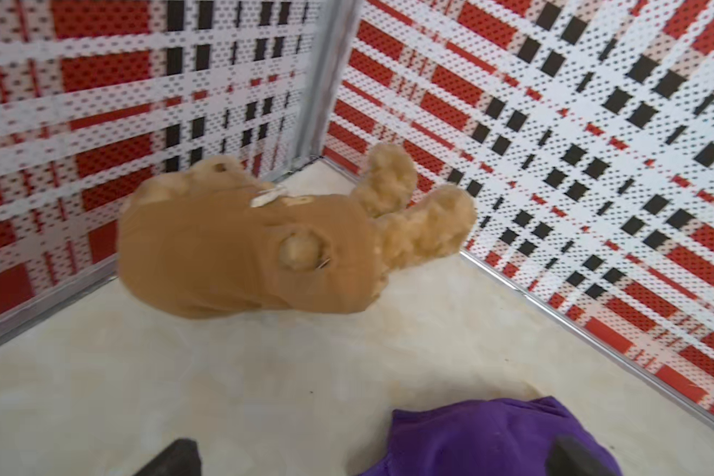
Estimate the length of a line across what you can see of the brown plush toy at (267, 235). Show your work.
Actual size ≈ 30.0 cm
Endpoints: (117, 247), (476, 220)
Size in the image = √((476 − 117)² + (247 − 220)²) = 360 px
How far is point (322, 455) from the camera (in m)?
0.27
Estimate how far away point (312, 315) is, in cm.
35.5
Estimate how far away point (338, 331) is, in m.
0.35
